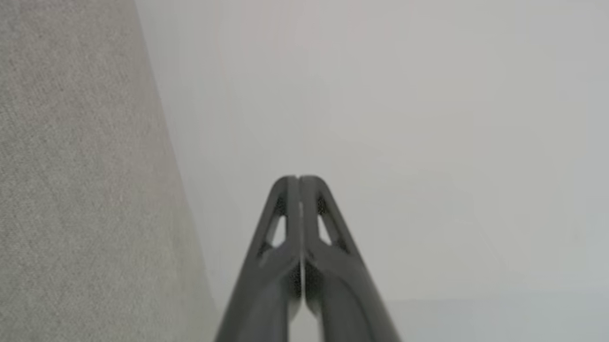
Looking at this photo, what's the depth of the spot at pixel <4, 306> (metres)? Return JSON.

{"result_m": 0.205}

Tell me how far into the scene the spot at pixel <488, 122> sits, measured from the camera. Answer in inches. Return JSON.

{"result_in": 24.2}

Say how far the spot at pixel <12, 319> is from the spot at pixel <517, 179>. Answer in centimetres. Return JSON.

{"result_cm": 65.4}

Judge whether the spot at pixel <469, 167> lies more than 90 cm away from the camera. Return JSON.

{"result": false}

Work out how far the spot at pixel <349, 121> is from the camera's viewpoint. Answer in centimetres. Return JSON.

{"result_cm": 63.7}

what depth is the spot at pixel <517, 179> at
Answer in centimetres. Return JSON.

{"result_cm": 67.3}

